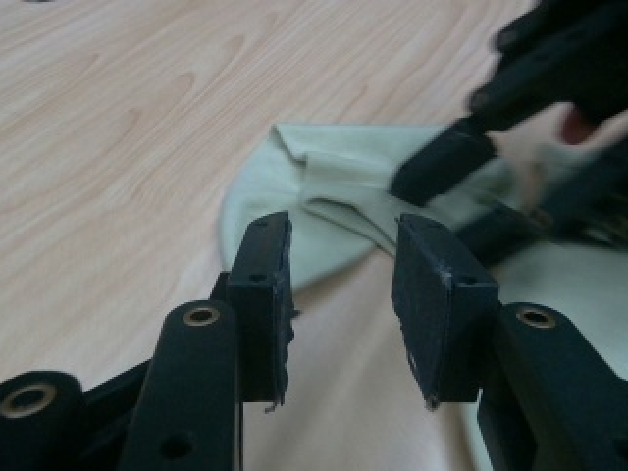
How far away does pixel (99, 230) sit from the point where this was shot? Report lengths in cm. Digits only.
18.7

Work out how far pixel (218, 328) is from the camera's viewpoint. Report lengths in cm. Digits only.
6.9

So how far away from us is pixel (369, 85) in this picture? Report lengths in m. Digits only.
0.253

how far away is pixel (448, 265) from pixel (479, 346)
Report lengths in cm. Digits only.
1.5

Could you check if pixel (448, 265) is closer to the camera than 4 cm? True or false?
false

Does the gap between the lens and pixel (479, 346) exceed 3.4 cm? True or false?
true

